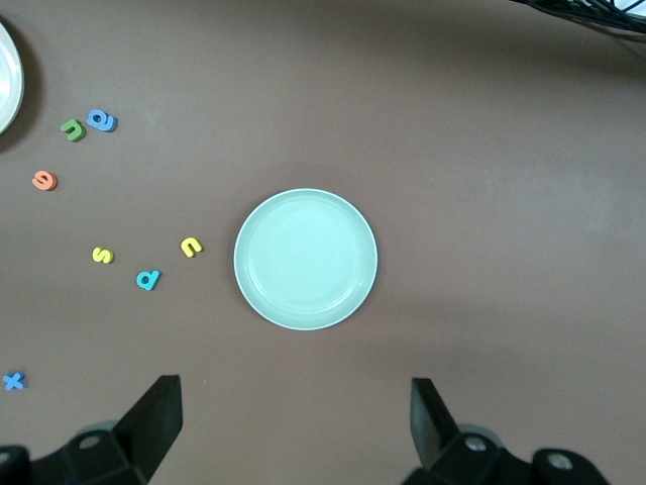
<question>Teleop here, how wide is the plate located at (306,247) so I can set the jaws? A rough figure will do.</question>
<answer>20 centimeters.</answer>
